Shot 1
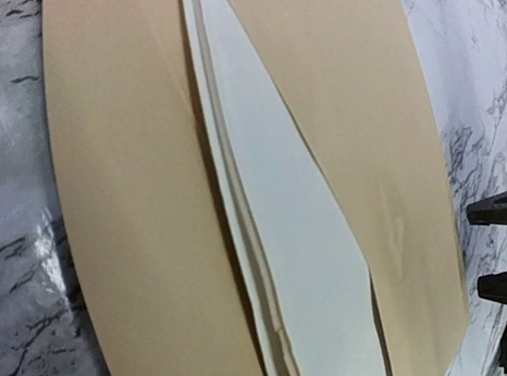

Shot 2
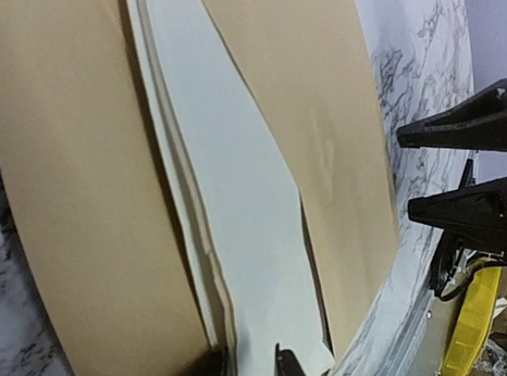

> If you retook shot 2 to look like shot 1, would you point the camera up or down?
up
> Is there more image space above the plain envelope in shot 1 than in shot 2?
yes
